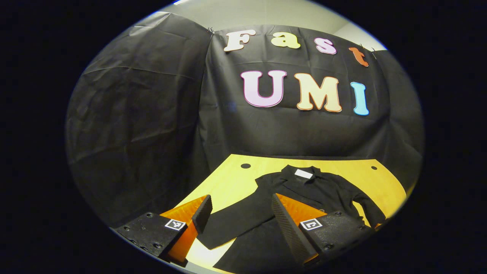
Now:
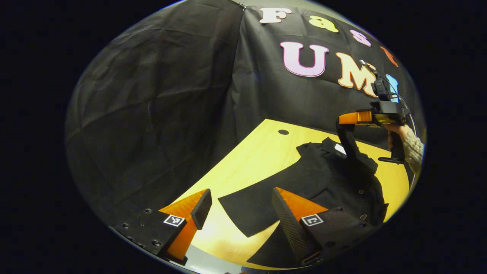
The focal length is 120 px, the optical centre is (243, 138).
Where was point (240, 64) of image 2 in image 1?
[206, 100]
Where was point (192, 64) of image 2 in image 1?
[158, 107]
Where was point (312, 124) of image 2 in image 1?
[275, 153]
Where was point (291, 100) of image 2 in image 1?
[253, 132]
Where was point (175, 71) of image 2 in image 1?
[144, 116]
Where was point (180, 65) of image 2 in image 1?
[148, 109]
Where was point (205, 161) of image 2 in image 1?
[181, 195]
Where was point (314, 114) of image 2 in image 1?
[277, 142]
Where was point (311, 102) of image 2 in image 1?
[272, 132]
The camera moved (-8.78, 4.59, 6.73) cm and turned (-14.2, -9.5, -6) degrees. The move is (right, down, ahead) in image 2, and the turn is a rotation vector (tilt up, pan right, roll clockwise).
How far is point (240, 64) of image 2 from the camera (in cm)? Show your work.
In image 1: (206, 100)
Lens distortion: too large to triangulate
Depth by eye ≈ 69.3 cm
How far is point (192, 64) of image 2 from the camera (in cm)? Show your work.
In image 1: (158, 107)
Lens distortion: too large to triangulate
Depth by eye ≈ 41.7 cm
